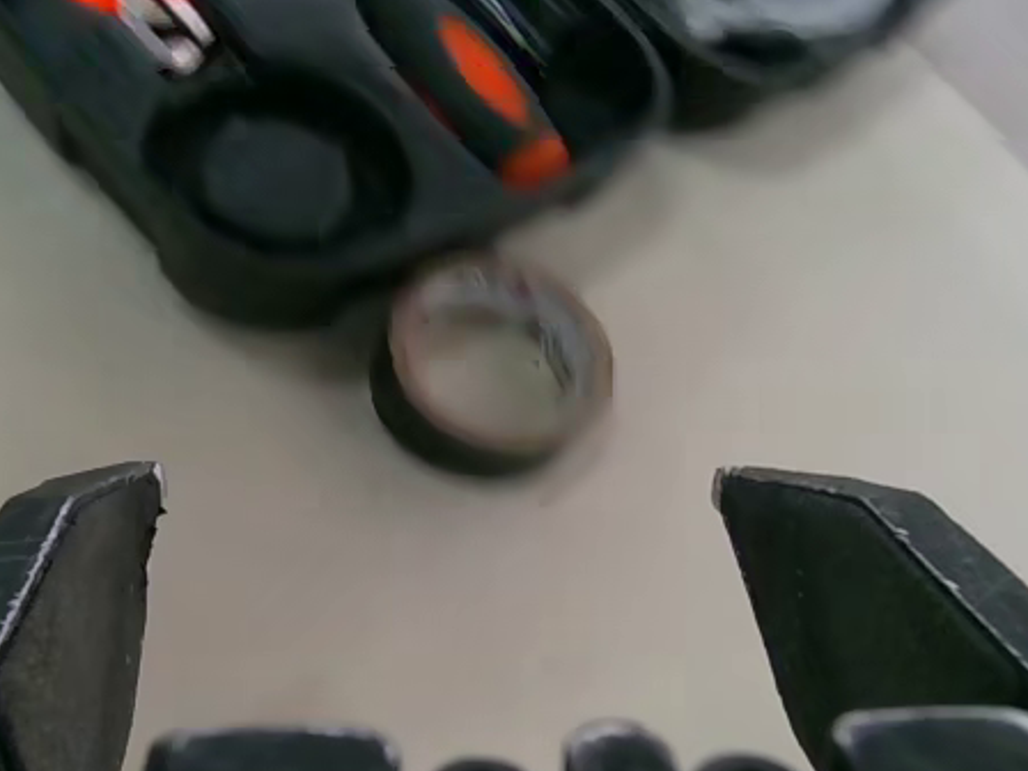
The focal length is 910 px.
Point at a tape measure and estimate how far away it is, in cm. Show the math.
Position in the image: (492, 365)
Edge pixels: (386, 334), (604, 407)
Size in the image = √((604 - 386)² + (407 - 334)²) = 230 px
True size ≈ 5.2 cm
Depth = focal length × true size / size in the image = 910 × 5.2 / 230 = 20.6 cm
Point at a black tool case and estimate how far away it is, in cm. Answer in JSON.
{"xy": [287, 177], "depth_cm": 19.8}
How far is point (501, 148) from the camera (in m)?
0.214
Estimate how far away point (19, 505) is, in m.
0.077
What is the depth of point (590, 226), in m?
0.234
